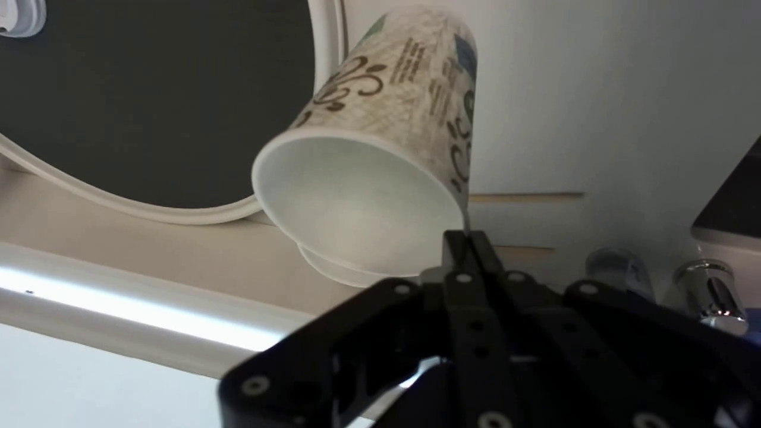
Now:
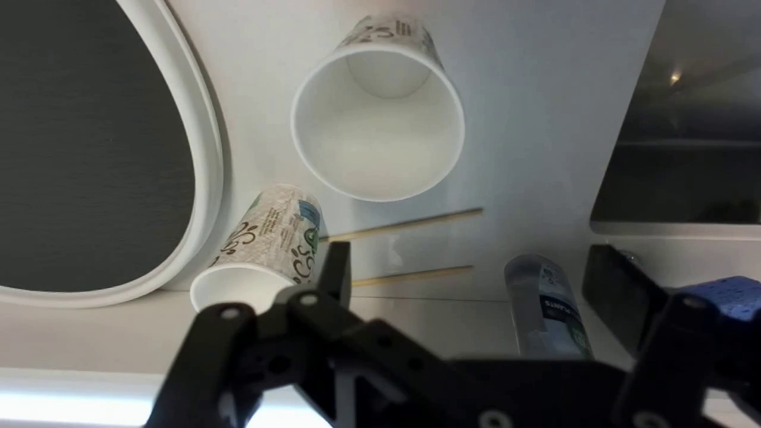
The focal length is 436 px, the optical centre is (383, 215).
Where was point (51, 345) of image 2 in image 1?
[145, 254]
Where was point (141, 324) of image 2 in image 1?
[226, 249]
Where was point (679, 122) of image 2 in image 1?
out of view
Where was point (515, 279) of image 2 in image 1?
[598, 270]
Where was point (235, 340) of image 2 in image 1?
on the gripper
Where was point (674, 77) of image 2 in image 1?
out of view
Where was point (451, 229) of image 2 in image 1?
[543, 210]
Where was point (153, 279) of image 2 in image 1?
[246, 209]
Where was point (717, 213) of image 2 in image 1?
out of view
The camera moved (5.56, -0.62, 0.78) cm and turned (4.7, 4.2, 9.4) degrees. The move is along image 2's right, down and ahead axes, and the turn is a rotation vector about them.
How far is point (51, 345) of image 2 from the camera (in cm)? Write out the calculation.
Same point in image 1: (145, 254)
Lens distortion: small
With the camera's turn undone = (145, 254) rotated by (-4.7, -4.2, -9.4) degrees = (111, 336)
Disparity in x = 111 − 51 = 60 px
Pixels from centre = 111 − 383 = -272 px
Depth = (focal length × move right − pixels from centre × move ahead) ÷ disparity = (436 × 5.56 − (-272) × 0.78) ÷ 60 = (2424.16 − (-212.16)) ÷ 60 = 2636.32 ÷ 60 = 43.9 cm
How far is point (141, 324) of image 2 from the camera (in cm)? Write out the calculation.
Same point in image 1: (226, 249)
Lens distortion: small
With the camera's turn undone = (226, 249) rotated by (-4.7, -4.2, -9.4) degrees = (198, 316)
Disparity in x = 198 − 141 = 57 px
Pixels from centre = 198 − 383 = -185 px
Depth = (focal length × move right − pixels from centre × move ahead) ÷ disparity = (436 × 5.56 − (-185) × 0.78) ÷ 57 = (2424.16 − (-144.3)) ÷ 57 = 2568.46 ÷ 57 = 45.1 cm
